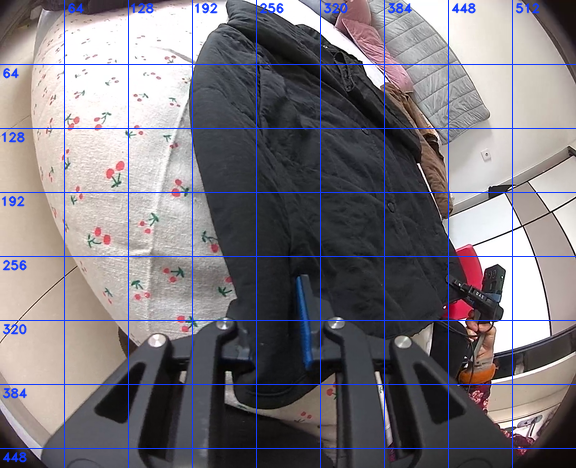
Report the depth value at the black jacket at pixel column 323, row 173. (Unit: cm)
roughly 21.7 cm
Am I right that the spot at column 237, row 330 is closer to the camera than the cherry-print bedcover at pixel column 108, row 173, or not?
yes
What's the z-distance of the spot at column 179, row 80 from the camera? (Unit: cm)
roughly 14.9 cm
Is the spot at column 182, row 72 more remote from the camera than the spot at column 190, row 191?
yes
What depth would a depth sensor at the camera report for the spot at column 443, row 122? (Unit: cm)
roughly 119.5 cm
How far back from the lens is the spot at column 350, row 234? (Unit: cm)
roughly 20.8 cm
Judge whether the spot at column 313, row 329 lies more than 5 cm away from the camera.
yes
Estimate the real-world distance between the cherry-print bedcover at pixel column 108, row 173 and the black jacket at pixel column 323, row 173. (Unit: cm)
roughly 18.9 cm
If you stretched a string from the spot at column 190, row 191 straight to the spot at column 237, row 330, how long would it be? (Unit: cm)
roughly 9.1 cm
